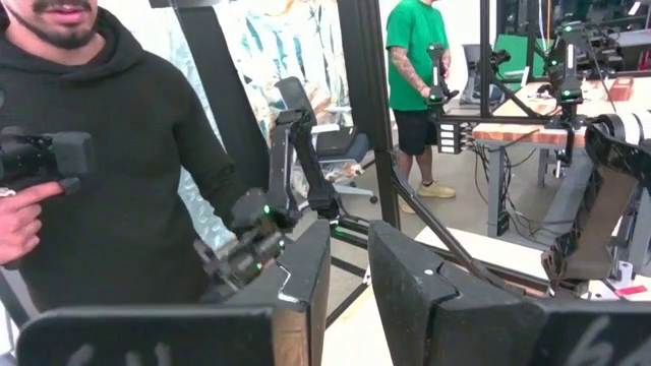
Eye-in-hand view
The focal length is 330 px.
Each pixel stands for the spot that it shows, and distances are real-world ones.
**What's the spatial distance between pixel (618, 269) and pixel (463, 172)?**
Close to 2.43 metres.

**I need the actual distance from pixel (576, 98) to pixel (534, 66), not the on-screen one.**
Close to 1.25 metres.

**the depth at pixel (463, 172)?**
Somewhere near 2.96 metres.

